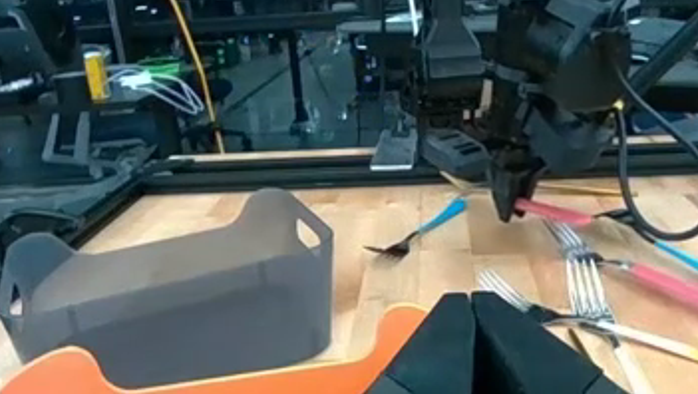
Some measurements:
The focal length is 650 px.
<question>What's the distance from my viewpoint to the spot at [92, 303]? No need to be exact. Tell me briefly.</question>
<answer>Maybe 15 inches.</answer>
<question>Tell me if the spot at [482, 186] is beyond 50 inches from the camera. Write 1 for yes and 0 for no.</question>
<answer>0</answer>
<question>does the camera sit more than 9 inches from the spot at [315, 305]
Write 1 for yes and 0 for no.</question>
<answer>1</answer>
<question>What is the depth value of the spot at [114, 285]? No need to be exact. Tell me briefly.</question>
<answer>20 inches from the camera.</answer>
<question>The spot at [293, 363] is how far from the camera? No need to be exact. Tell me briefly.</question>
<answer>Roughly 18 inches from the viewpoint.</answer>
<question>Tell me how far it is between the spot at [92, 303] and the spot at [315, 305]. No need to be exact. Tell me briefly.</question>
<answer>About 5 inches, straight-line.</answer>
